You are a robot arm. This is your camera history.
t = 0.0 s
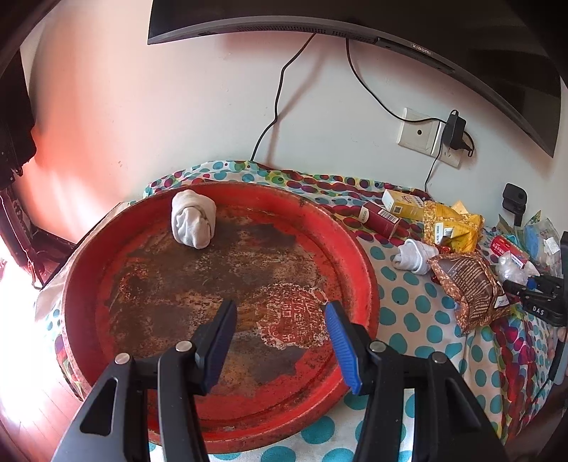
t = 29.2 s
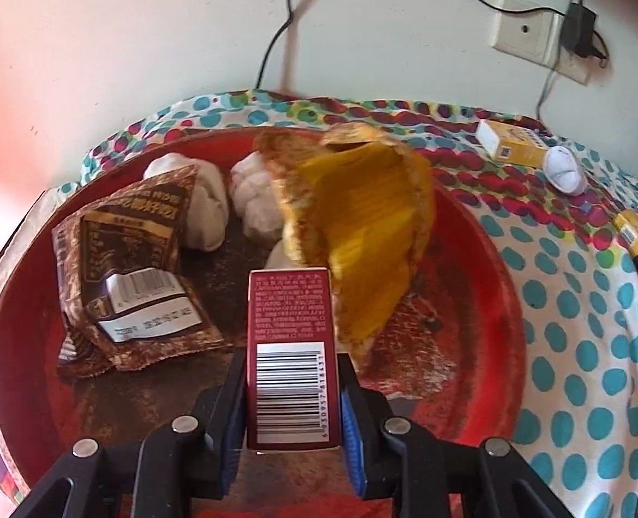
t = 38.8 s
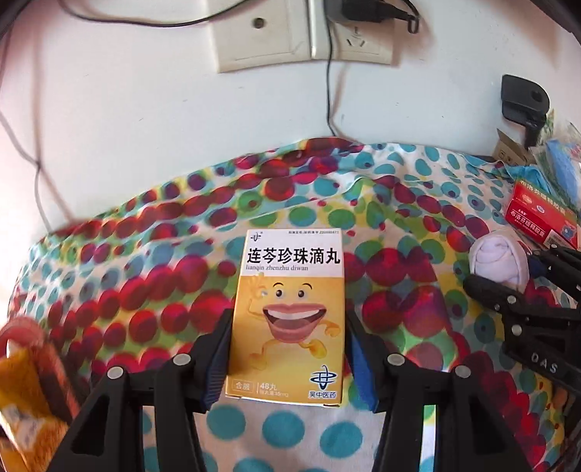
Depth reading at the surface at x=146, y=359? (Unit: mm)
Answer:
129 mm
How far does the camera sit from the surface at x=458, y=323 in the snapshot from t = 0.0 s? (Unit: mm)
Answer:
181 mm
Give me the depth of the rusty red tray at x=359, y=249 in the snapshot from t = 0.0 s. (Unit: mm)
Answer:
223 mm
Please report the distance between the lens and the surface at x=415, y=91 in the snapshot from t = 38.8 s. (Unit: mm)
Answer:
209 mm
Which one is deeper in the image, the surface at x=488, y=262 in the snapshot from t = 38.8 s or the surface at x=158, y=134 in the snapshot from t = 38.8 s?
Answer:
The surface at x=158, y=134 in the snapshot from t = 38.8 s
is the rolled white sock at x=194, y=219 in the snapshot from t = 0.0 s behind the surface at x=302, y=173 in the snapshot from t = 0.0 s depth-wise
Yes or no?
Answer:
No
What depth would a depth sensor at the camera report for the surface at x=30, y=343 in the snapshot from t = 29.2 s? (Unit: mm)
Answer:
155 mm
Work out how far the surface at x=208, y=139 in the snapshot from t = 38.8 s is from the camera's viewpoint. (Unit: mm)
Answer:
220 mm
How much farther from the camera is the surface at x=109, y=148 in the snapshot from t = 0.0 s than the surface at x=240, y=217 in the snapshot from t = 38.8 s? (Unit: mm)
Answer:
260 mm
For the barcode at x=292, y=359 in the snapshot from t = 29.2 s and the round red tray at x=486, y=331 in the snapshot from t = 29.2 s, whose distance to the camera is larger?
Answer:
The round red tray
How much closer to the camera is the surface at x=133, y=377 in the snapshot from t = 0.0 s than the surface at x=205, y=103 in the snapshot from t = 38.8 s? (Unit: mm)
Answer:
137 mm
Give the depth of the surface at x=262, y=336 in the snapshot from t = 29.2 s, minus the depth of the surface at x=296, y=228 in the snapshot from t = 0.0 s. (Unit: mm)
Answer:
-202 mm
